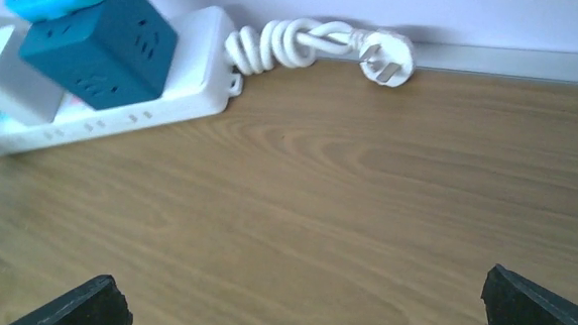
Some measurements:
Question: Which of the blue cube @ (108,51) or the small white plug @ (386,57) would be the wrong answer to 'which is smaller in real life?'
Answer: the blue cube

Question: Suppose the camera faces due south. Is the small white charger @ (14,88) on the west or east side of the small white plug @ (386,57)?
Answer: east

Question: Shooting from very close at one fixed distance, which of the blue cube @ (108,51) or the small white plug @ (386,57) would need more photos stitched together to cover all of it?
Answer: the blue cube

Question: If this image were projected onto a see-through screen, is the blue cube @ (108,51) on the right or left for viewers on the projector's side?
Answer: left

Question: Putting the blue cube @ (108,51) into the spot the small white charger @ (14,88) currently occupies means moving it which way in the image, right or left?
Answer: left

